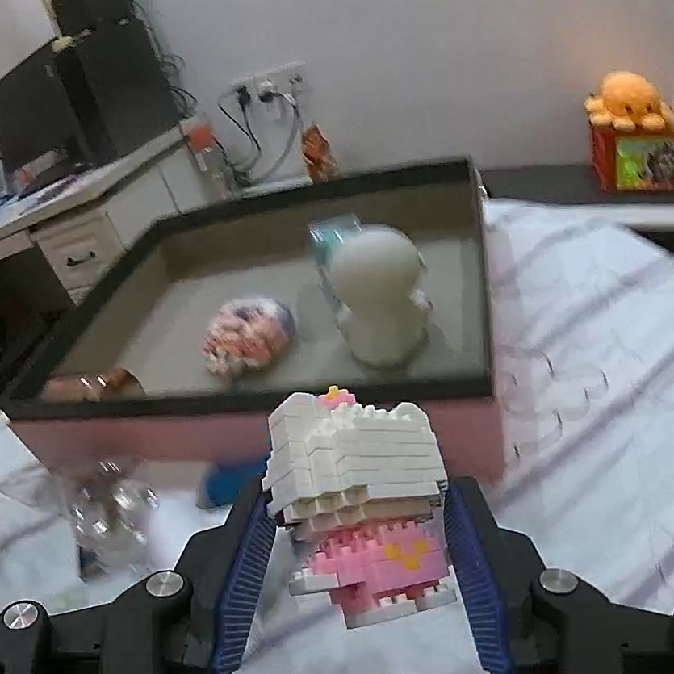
1. Cropping away the upper part of the picture bit by bit, which of the white figurine or the orange plush is the last to remain?
[A] the white figurine [B] the orange plush
[A]
2. To correct an aim that landed on the patterned ball when the white figurine was the target, which way in the image should it move, left or right?
[A] right [B] left
[A]
3. If you read the image row by row starting at the top edge, which of the patterned ball or the orange plush comes up first?
[A] the patterned ball [B] the orange plush
[B]
4. If a crop box centered on the orange plush were slid until it was centered on the patterned ball, would it slide left or right?
[A] right [B] left
[B]
5. Which direction, left or right from the camera's perspective, does the orange plush travel if someone pushes it directly away from the white figurine?
[A] left [B] right
[B]
6. Imagine walking toward the camera from a point far beyond both objects along its line of sight. Which would you reach first, the patterned ball or the orange plush?
[A] the patterned ball [B] the orange plush
[B]
